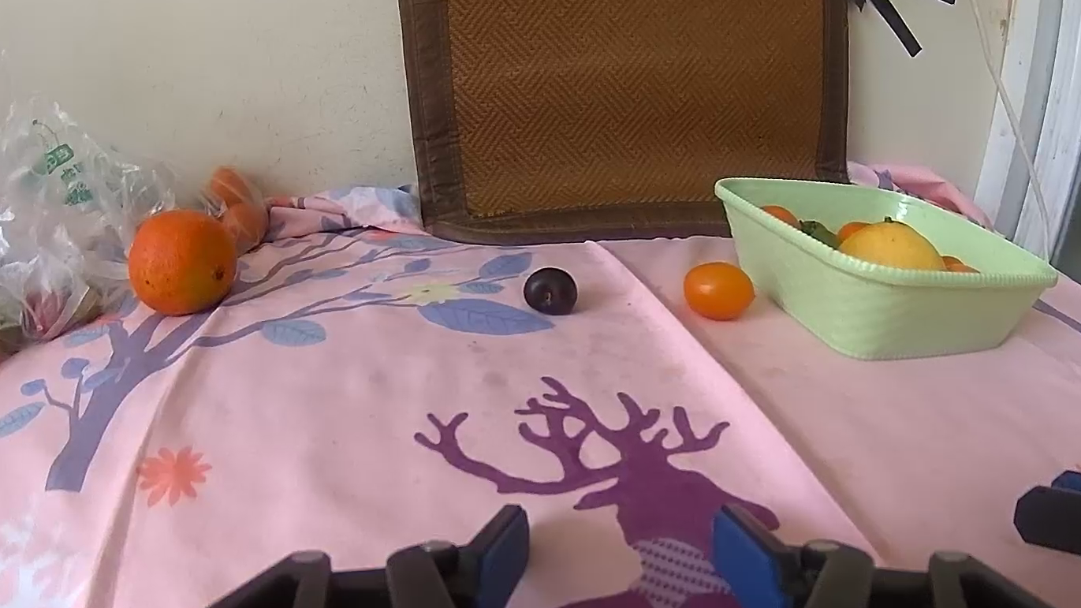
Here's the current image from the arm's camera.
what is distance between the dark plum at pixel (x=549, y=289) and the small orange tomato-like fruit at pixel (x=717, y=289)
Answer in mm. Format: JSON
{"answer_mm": 83}
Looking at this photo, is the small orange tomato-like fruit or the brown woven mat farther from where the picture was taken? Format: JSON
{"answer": "brown woven mat"}
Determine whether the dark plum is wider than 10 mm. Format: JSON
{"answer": true}
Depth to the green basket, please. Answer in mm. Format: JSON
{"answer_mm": 246}
